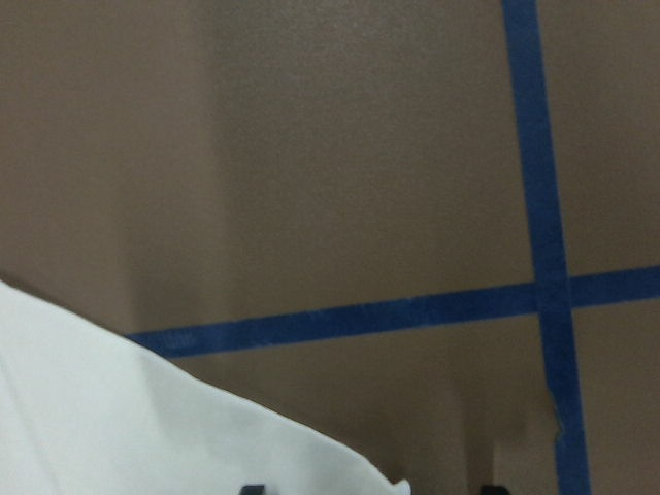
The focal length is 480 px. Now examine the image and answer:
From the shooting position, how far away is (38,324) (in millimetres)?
161

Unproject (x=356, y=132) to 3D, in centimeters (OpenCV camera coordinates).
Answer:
(0.8, -3.6, 15.1)

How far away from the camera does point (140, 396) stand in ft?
0.525

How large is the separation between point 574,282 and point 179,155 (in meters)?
0.132

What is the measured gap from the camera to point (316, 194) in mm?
153

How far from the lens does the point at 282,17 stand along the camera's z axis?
0.151 metres

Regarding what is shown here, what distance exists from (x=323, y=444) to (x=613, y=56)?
151mm

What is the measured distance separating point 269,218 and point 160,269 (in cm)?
4.1

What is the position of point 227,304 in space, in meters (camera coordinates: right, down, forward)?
(-0.034, 0.019, 0.158)

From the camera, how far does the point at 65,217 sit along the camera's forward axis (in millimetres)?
160

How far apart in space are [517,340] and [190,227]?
11.2 cm

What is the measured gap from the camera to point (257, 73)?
0.153m

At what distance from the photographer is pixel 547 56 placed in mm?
145

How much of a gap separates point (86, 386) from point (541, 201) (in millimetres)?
161

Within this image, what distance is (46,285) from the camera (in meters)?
0.163

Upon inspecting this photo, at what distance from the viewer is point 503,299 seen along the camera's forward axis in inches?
5.93

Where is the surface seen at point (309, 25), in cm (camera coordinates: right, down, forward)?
(-0.7, -7.0, 15.1)

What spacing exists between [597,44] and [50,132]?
0.581 ft
